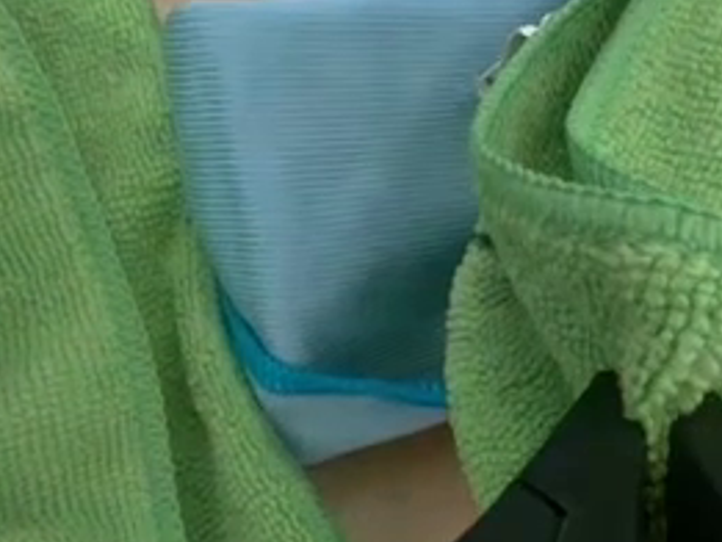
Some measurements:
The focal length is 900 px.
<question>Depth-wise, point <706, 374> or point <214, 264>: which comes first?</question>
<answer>Point <706, 374>.</answer>
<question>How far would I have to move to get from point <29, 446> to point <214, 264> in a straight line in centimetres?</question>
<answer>4.3 centimetres.</answer>
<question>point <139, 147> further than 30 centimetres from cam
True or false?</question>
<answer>False.</answer>
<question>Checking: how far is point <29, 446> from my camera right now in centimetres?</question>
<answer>16.4 centimetres.</answer>
